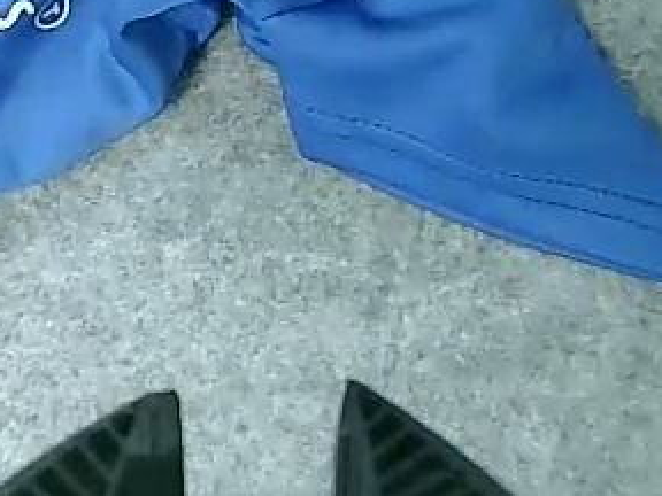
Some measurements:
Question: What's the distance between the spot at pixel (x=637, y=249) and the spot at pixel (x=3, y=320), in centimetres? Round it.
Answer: about 18 centimetres

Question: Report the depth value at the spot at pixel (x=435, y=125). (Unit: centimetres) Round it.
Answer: about 26 centimetres

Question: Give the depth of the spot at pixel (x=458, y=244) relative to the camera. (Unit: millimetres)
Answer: about 281 millimetres

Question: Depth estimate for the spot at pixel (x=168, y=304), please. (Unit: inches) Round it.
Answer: about 12 inches

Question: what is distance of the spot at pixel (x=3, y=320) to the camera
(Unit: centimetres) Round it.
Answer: about 31 centimetres

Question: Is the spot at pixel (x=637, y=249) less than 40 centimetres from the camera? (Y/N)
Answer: Y

